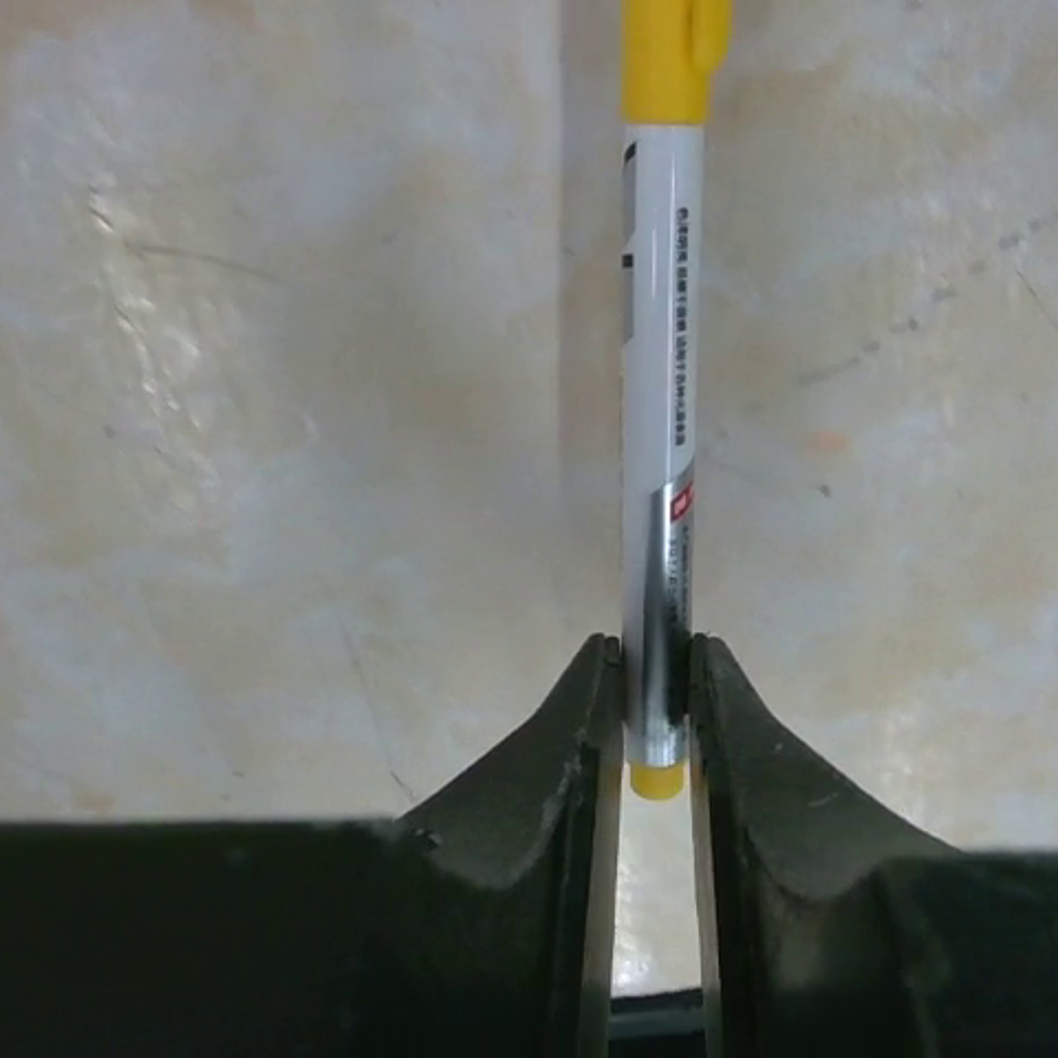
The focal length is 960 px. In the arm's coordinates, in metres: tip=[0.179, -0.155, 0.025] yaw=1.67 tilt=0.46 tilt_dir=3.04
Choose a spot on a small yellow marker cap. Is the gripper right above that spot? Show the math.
Small yellow marker cap: at (655, 781)
Where the gripper would land: (655, 652)
Gap right in the image ≈ -0.001 m
Gap up in the image ≈ -0.018 m
Image right, in the arm's axes = (cos(yaw), sin(yaw)) = (cos(1.67), sin(1.67)) = (-0.099, 0.995)
Image up, in the arm's axes = (-sin(yaw), cos(yaw)) = (-0.995, -0.099)
Move = gap right · image right + gap up · image up = -0.001 · (-0.099, 0.995) + (-0.018) · (-0.995, -0.099) = (0.018, 0.001) m
Target = tip + move = (0.179, -0.155) + (0.018, 0.001) = (0.197, -0.154) m
Length of the move = √(0.018² + 0.001²) = 0.018 m
Lined up (within 0.02 m)? 0.018 < 0.02, so yes
